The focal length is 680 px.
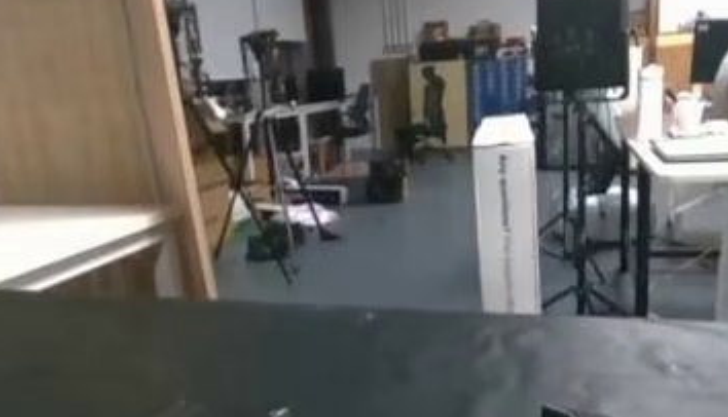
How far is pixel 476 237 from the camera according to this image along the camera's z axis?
4210 mm

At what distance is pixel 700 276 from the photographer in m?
3.078

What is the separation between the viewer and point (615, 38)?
2064mm

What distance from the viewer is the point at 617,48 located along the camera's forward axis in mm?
2062

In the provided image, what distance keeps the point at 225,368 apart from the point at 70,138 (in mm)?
1374

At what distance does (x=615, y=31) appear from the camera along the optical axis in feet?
6.770

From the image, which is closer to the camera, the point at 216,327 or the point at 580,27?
the point at 216,327

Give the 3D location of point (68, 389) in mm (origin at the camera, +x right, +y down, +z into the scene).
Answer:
(-250, 154, 570)

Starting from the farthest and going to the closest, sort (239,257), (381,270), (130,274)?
(239,257) → (381,270) → (130,274)

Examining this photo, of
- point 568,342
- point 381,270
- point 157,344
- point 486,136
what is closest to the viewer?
point 568,342

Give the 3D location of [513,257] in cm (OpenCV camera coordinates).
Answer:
(28.2, 9.4, 126.9)

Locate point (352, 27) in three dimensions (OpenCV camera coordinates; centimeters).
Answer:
(-11.4, -188.9, 731.5)

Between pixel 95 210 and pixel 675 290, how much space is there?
2.451m

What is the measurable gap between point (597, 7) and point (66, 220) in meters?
1.622

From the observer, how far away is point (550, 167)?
20.951 ft

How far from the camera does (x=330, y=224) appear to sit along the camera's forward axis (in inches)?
188.98

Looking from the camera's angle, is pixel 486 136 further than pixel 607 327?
Yes

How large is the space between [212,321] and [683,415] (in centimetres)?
45.7

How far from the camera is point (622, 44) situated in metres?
2.050

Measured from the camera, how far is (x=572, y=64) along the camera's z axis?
2.178m

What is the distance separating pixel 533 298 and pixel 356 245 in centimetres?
294.1

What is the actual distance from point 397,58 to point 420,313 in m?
6.762

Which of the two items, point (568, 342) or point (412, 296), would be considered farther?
point (412, 296)
